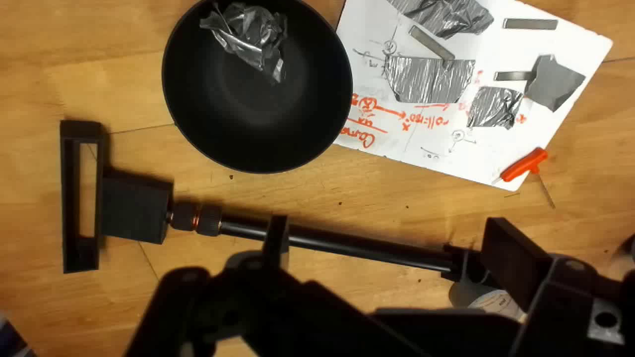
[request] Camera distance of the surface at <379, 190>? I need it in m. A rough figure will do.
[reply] 0.48 m.
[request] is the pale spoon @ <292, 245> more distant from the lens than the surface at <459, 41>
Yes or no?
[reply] I can't see the pale spoon here.
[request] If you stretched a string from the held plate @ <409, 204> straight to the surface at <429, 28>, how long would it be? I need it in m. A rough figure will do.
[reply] No held plate in view, so I can't say.
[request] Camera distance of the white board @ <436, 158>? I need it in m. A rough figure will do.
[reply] 0.46 m.
